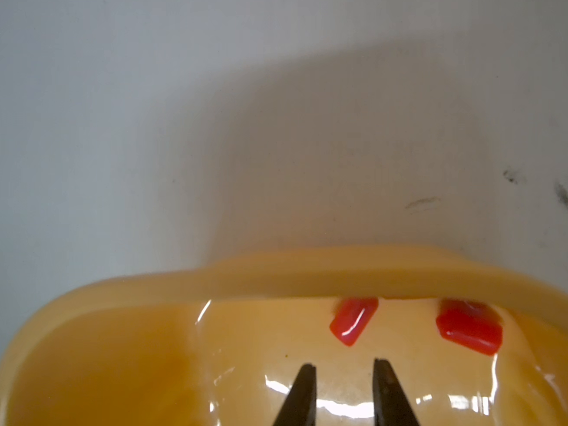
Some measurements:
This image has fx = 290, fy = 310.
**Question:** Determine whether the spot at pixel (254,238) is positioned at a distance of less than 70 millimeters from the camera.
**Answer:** no

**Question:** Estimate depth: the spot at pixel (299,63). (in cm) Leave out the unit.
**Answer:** 11.9

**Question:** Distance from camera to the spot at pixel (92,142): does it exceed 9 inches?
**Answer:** no

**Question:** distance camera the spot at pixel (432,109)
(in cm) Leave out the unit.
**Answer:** 10.3

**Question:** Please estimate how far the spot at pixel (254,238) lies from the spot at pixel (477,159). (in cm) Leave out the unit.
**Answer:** 9.7

